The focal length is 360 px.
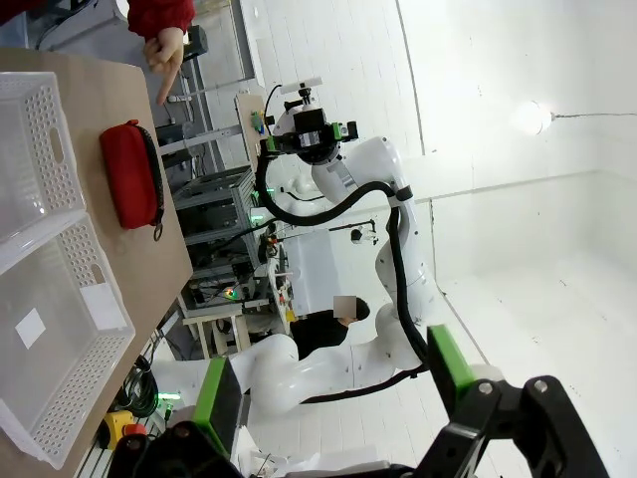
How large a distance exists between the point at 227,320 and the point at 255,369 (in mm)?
2301

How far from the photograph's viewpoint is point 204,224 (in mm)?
2615

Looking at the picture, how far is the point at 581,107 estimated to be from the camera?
361.6 cm

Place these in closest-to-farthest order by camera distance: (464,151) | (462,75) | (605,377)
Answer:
(605,377), (462,75), (464,151)

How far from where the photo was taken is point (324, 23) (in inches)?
136.37

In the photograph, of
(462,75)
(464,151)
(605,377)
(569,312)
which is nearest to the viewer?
(605,377)

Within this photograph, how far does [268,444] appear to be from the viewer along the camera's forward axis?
2881 millimetres

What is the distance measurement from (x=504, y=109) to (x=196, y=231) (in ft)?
12.118

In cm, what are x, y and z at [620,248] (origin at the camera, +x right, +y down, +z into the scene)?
(409.5, 5.6, 369.6)

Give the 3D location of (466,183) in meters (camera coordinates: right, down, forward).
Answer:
(1.810, -0.749, 4.180)

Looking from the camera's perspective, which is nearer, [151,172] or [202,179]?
[151,172]

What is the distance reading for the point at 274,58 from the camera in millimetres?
3638

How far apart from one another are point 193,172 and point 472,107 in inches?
125.52

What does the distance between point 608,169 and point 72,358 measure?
5.547 meters

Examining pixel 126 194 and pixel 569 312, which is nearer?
pixel 126 194

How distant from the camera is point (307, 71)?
369.9cm

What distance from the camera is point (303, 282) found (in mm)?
2633

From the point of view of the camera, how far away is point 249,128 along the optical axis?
7.490ft

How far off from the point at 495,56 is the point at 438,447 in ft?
15.093

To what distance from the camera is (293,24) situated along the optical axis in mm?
3475

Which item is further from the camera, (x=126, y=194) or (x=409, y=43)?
(x=409, y=43)

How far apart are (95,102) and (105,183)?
0.169 meters

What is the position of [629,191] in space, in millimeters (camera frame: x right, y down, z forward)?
(3981, -677, 3371)
